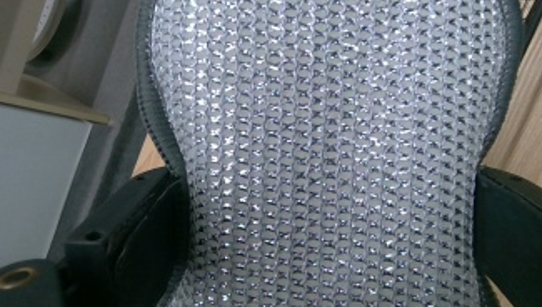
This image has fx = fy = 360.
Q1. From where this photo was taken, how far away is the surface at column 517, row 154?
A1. 0.220 metres.

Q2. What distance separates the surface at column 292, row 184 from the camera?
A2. 0.081 metres.

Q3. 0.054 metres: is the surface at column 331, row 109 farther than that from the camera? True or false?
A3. True.

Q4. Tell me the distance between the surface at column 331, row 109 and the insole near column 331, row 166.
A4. 0.013 metres.

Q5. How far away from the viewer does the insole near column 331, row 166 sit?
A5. 0.081 metres.

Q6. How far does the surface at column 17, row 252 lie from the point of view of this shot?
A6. 1.420 metres.

